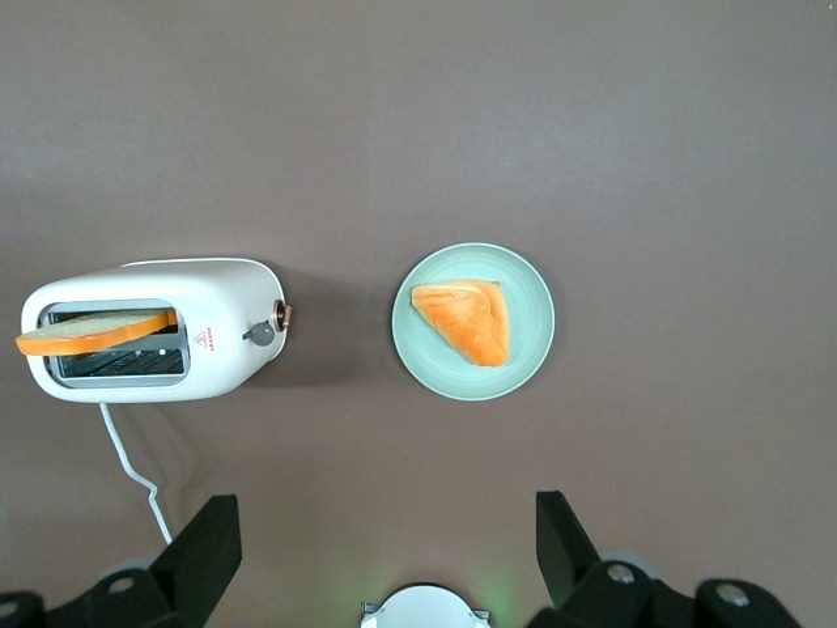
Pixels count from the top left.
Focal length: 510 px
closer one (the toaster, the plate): the toaster
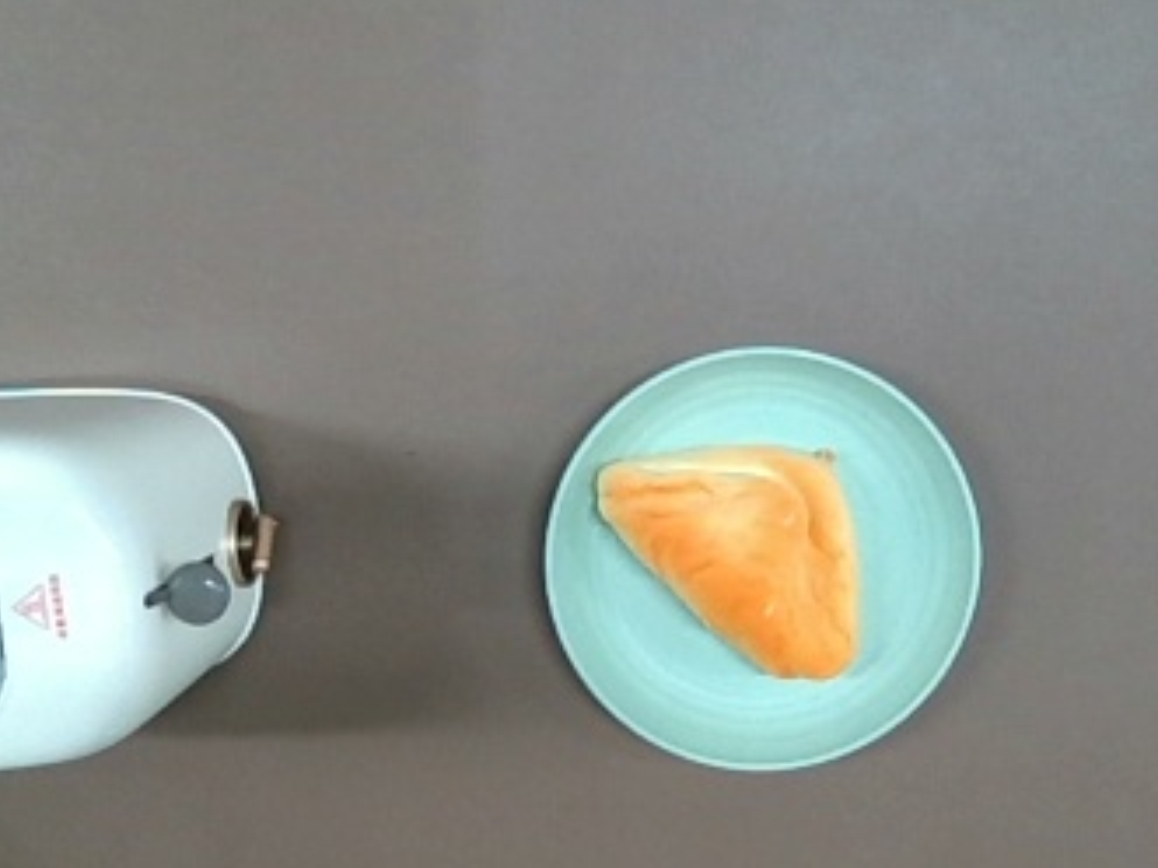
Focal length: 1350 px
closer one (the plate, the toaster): the toaster
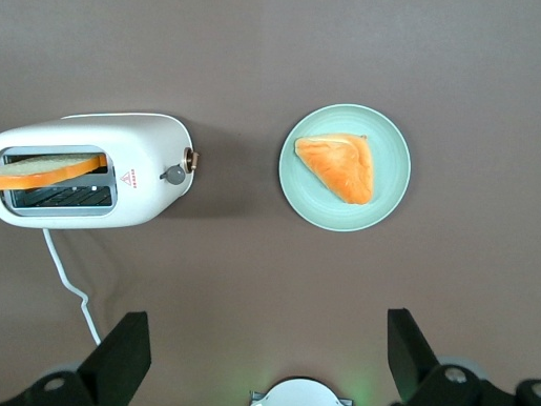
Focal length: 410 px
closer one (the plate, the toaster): the toaster
